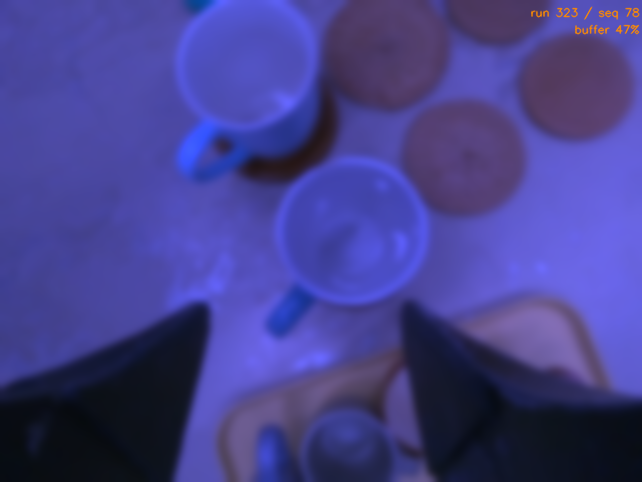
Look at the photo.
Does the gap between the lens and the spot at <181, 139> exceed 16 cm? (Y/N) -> Y.
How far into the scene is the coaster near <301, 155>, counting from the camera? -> 32.6 cm.
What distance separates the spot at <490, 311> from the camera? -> 31.6 cm.
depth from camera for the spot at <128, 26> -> 35.5 cm.
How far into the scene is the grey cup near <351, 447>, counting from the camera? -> 30.5 cm.
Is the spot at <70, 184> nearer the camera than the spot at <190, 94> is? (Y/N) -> N.
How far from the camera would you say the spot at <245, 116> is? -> 32.7 cm.
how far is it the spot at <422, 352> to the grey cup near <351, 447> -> 22.7 cm.
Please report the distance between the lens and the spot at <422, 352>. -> 11.7 cm.
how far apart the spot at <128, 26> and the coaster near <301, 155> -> 20.6 cm.
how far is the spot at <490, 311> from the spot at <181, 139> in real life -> 30.1 cm.
